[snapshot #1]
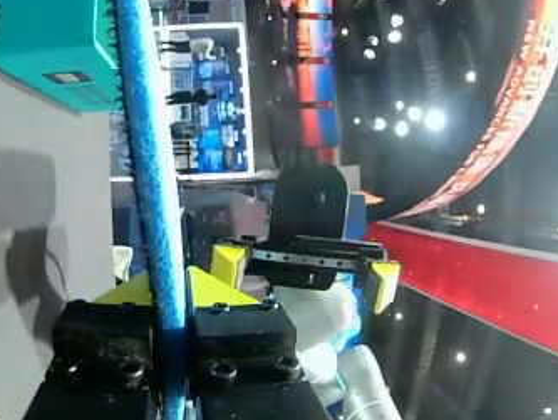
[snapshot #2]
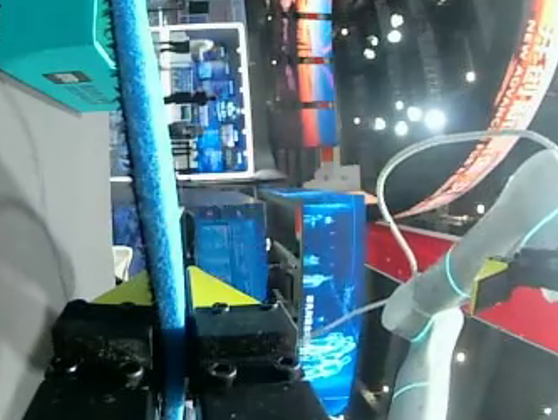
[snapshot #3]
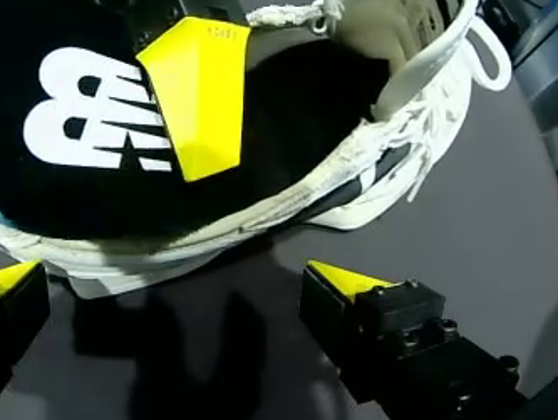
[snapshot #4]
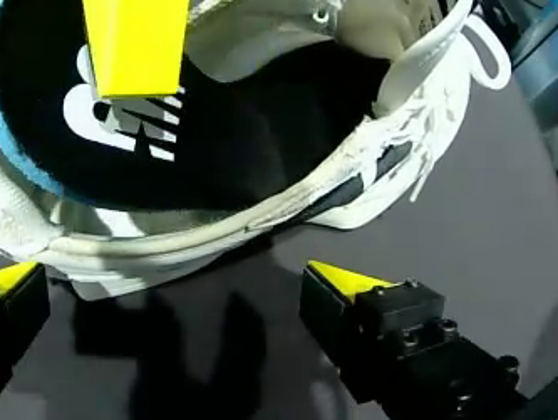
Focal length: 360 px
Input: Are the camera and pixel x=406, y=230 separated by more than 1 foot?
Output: no
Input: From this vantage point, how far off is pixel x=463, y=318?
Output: 0.7 feet
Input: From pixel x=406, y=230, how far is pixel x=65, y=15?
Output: 0.7 feet
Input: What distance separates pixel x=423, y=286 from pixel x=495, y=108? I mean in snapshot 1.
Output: 8.7 feet
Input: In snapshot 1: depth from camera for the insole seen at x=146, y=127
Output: 0.2 feet
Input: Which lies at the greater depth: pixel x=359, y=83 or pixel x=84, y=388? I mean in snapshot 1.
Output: pixel x=359, y=83
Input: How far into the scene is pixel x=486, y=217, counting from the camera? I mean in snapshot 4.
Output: 0.8 feet
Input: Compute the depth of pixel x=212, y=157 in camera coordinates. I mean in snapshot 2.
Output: 21.2 feet
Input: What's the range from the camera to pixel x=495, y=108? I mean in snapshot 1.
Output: 13.6 feet
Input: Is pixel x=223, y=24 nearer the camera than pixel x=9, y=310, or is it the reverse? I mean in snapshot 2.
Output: pixel x=9, y=310
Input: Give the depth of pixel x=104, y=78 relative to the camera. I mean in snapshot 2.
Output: 1.3 feet
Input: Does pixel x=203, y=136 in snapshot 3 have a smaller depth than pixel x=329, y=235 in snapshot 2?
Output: yes
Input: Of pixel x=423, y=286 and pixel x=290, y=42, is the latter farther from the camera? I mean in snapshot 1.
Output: yes
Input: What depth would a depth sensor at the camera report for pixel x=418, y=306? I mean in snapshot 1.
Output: 17.9 feet
